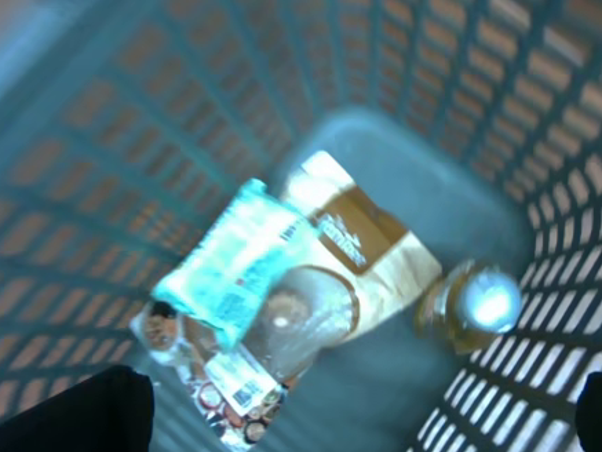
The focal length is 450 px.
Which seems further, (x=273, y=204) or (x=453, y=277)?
(x=273, y=204)

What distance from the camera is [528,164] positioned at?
1.040ft

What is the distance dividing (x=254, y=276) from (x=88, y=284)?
110mm

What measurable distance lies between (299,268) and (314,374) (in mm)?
91

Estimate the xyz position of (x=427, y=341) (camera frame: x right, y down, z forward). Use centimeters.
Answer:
(10.9, 9.9, 37.1)

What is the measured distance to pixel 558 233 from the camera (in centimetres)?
31.2

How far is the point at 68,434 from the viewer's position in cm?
7.6

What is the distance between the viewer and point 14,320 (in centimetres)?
27.5

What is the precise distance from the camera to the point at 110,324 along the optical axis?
0.35m

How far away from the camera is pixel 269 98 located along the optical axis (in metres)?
0.34

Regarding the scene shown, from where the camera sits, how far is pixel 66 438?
2.99 inches

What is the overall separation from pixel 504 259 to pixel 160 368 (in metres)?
0.31

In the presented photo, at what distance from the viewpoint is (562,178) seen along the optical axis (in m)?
0.29

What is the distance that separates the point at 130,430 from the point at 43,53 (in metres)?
0.17

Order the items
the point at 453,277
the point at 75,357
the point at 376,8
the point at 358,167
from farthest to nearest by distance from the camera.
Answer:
1. the point at 358,167
2. the point at 75,357
3. the point at 376,8
4. the point at 453,277

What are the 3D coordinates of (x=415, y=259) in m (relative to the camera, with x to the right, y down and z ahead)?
(0.101, 0.030, 0.383)

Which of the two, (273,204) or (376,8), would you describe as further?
(273,204)

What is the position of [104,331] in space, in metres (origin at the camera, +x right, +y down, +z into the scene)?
(-0.145, 0.079, 0.351)

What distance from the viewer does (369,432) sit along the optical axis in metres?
0.36

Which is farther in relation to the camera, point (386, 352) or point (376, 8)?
point (386, 352)

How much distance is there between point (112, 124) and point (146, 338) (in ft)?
0.65

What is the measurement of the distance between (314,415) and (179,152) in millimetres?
236

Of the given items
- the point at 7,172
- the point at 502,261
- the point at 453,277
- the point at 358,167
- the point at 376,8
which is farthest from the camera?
the point at 358,167
